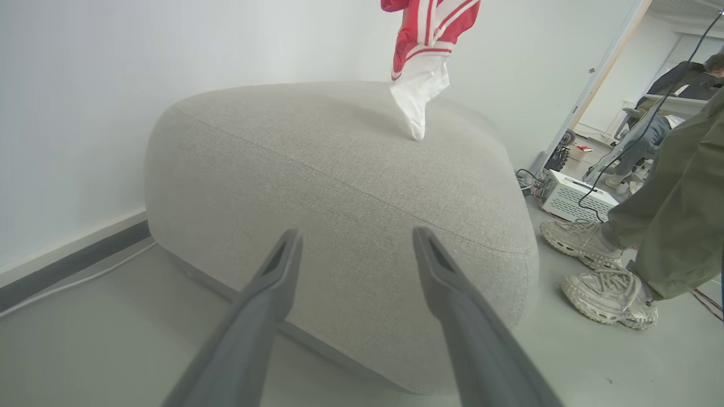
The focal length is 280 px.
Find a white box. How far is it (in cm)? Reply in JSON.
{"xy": [573, 194], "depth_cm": 122.6}
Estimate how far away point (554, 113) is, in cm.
134.6
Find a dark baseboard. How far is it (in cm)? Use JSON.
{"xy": [67, 266], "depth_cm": 45.7}
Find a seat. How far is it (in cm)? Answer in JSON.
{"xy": [339, 180], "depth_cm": 30.7}
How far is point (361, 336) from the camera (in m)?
0.34
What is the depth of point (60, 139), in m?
0.38
